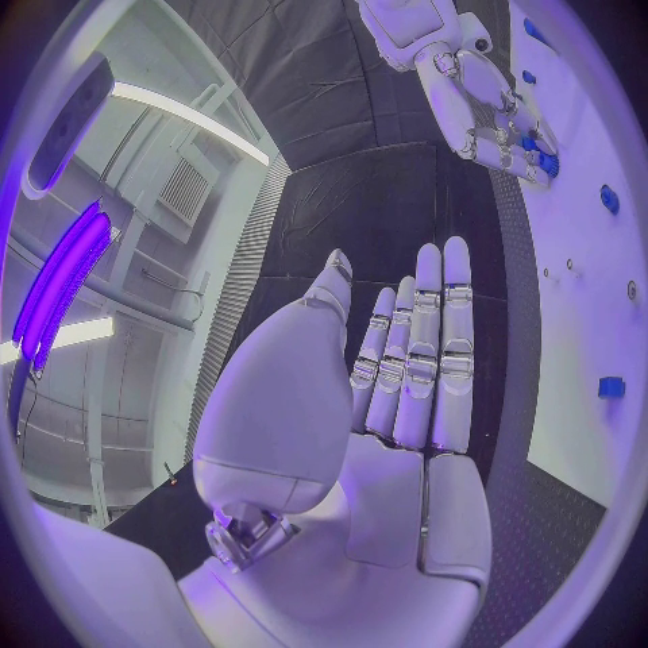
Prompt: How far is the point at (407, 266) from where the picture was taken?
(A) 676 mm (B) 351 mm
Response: A

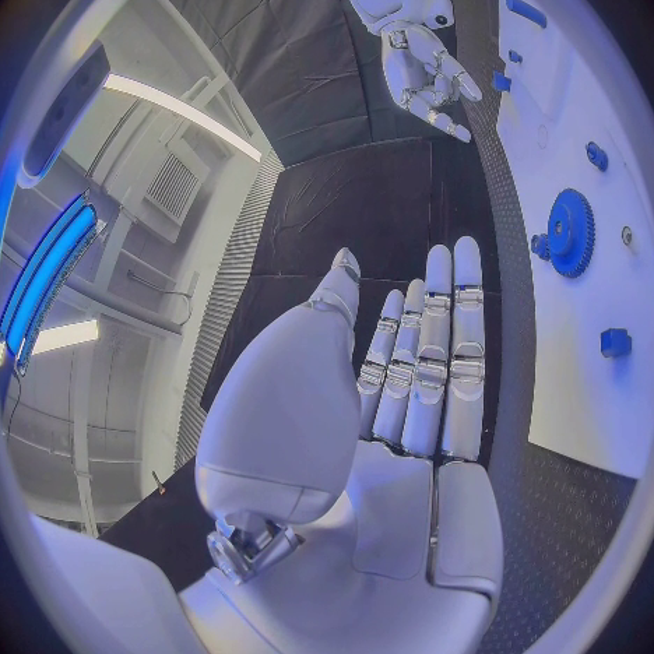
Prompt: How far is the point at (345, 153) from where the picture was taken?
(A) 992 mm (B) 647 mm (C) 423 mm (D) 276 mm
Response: A

